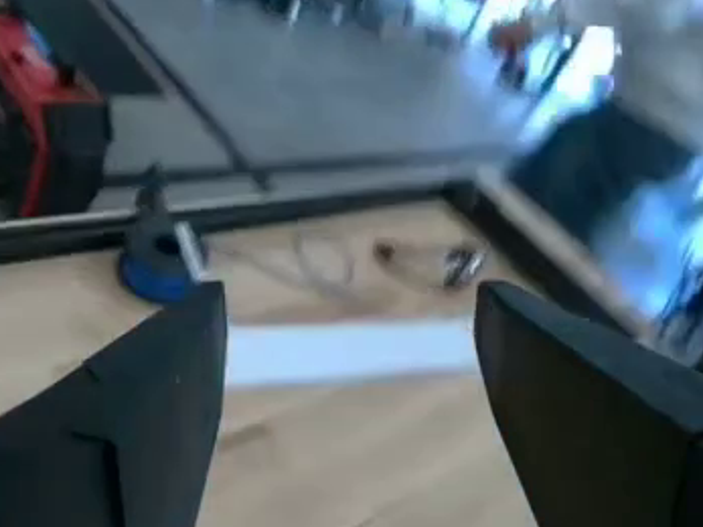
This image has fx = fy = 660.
> From the tips of the fingers, how far is it to the white strip at (x=290, y=355) (millimetres)?
445
